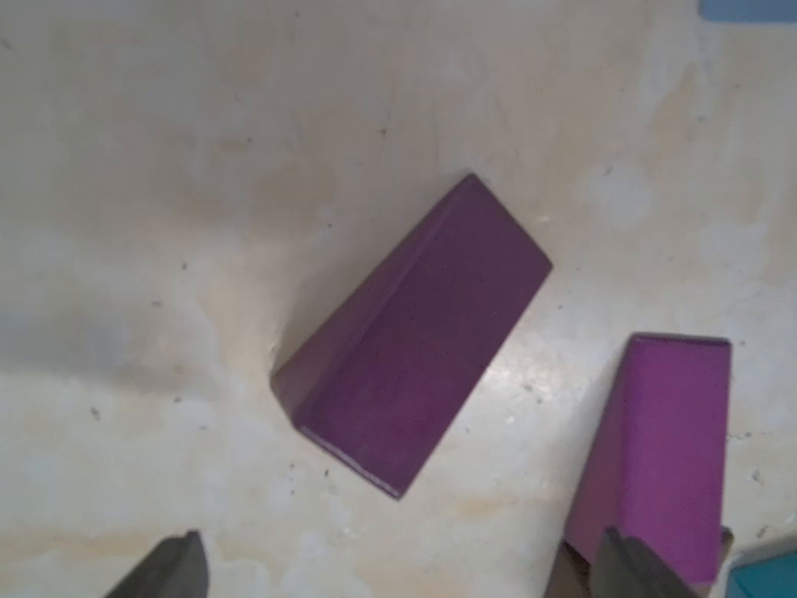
1. What lateral and vertical jog brings the TCP onto the line toward the purple wedge?
Right: 0.2 inches, up: 1.2 inches.
2. How far in front of the end effector tip, along its axis, is the purple wedge?
0.9 inches.
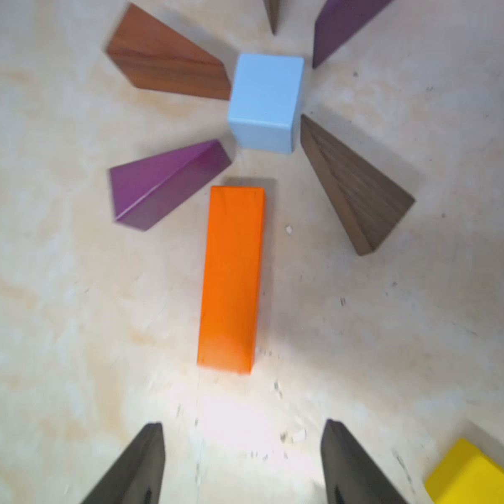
3. What lateral and vertical jog brings the TCP onto the line toward the orange bar?
Left: 0.3 inches, up: 0.9 inches.
4. How far in front of the end effector tip, along its axis, is the light-blue cube?
3.1 inches.
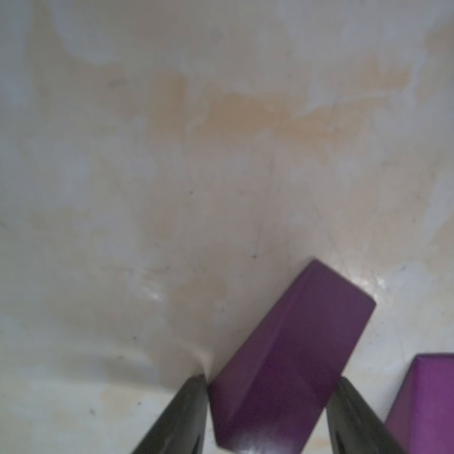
5. What lateral and vertical jog brings the TCP onto the line toward the purple wedge at pixel (285, 353)?
Right: 0.3 inches, up: 1.0 inches.
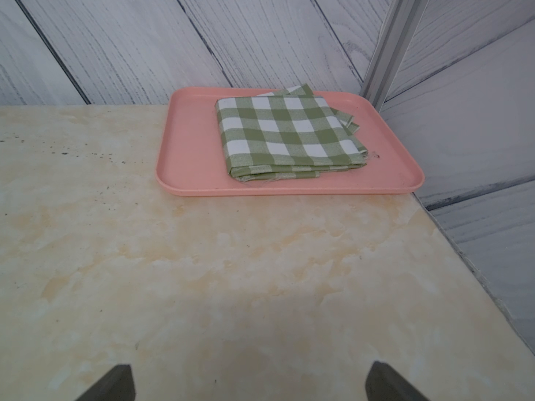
6. What lateral and vertical jog brings the TCP onto the line toward the cloth at pixel (286, 132)?
Right: 1.5 inches, up: 2.1 inches.
